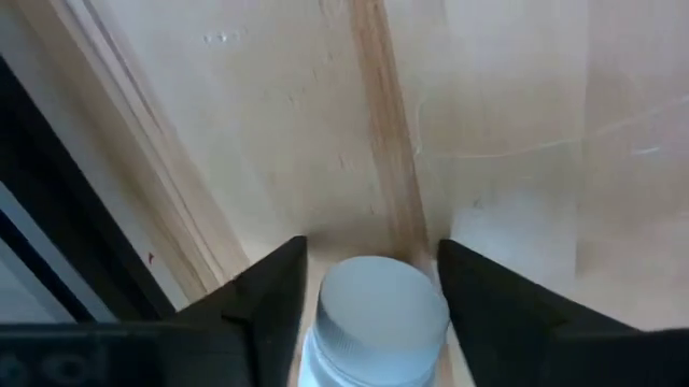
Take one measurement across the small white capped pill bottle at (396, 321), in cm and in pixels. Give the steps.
True span ≈ 3.5 cm
Edge pixels: (314, 321), (448, 321)
Span in the image = 448 - 314 = 134 px
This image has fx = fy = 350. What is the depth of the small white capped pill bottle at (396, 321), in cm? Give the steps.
Depth = focal length * true span / span in the image = 350 * 3.5 / 134 = 9.1 cm
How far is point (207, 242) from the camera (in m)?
0.12
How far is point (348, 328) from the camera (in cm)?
8.4
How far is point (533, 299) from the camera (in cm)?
6.8
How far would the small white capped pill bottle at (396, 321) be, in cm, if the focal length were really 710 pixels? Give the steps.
Depth = focal length * true span / span in the image = 710 * 3.5 / 134 = 18.5 cm
